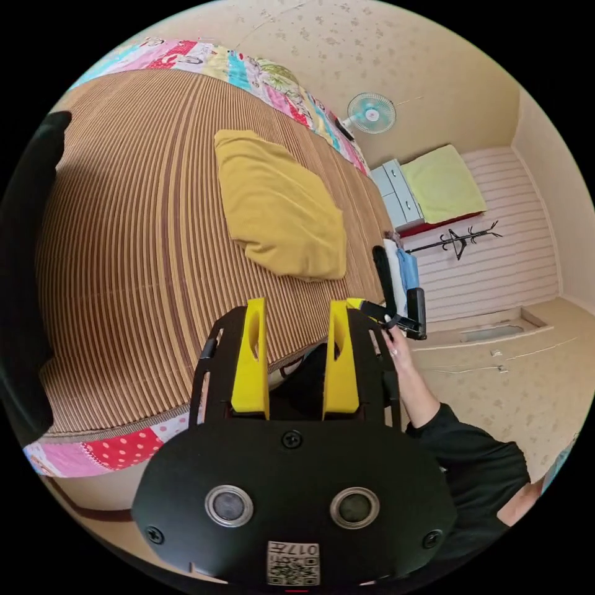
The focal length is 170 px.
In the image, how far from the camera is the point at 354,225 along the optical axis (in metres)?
0.609

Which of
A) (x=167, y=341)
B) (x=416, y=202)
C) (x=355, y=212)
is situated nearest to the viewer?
(x=167, y=341)

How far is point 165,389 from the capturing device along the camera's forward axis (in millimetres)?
148

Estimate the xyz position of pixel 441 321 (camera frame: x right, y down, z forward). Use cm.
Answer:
(188.7, 24.1, 189.1)

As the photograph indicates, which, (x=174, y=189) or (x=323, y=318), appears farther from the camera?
(x=323, y=318)

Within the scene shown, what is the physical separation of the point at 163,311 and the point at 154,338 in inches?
1.31

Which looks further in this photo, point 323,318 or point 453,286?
point 453,286

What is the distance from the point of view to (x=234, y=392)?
0.065 m

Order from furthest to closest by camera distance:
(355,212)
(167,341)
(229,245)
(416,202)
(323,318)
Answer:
(416,202)
(355,212)
(323,318)
(229,245)
(167,341)

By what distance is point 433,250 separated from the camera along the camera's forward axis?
1.805 metres

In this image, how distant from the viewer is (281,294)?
0.991ft

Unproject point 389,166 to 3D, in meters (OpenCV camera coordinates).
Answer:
(1.033, -1.593, 1.504)

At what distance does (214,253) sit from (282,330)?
0.527 feet

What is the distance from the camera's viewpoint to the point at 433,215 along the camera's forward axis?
1.478 meters

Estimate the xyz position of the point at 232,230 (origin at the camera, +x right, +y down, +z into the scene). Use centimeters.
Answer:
(-10.7, -11.2, 24.6)

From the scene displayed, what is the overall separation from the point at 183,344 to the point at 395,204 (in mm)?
2235

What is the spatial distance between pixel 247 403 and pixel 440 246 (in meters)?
2.546

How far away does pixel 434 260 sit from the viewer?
72.33 inches

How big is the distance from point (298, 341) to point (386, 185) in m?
2.192

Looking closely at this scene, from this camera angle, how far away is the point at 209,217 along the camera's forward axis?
221 millimetres

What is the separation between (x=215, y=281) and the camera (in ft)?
0.720

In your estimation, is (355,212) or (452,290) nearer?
(355,212)

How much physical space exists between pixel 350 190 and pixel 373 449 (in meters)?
0.856
